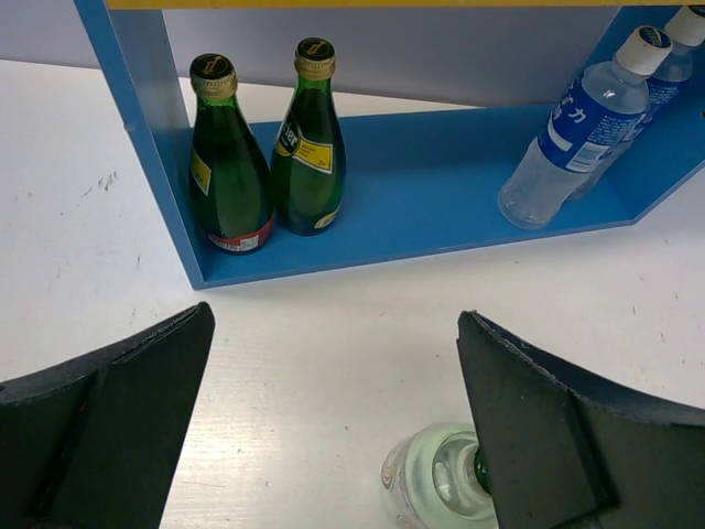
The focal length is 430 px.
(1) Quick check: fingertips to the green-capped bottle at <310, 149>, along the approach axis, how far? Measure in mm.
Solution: 207 mm
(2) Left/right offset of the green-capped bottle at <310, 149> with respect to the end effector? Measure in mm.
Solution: Left by 29 mm
